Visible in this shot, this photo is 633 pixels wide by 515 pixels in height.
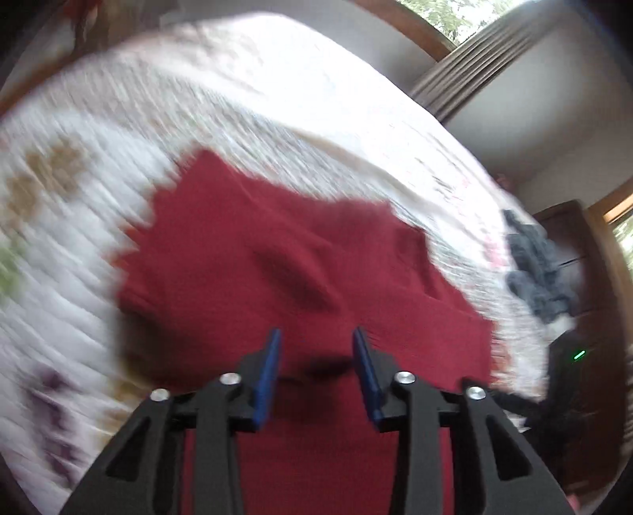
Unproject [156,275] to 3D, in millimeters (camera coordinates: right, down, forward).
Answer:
(-120, 5, 156)

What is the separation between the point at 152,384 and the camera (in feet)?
0.44

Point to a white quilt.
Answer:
(71, 246)

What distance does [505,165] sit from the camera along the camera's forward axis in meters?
1.21

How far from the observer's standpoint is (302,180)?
32.8 cm

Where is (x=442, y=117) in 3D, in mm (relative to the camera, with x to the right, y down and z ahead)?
(778, -920, 1110)

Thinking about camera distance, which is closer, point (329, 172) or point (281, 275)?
point (281, 275)

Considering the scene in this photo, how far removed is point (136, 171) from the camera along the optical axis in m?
0.19

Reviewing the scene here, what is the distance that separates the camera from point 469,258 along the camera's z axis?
1.584ft

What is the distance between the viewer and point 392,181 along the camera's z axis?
44.9 cm

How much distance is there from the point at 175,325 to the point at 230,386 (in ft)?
0.33

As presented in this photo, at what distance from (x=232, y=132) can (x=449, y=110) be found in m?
1.41

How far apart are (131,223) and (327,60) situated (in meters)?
0.91

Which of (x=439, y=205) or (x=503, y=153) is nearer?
(x=439, y=205)

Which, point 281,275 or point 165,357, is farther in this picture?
point 281,275

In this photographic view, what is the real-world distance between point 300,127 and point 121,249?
376 millimetres

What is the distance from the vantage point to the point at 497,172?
4.139ft

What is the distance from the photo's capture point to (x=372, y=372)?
0.277ft
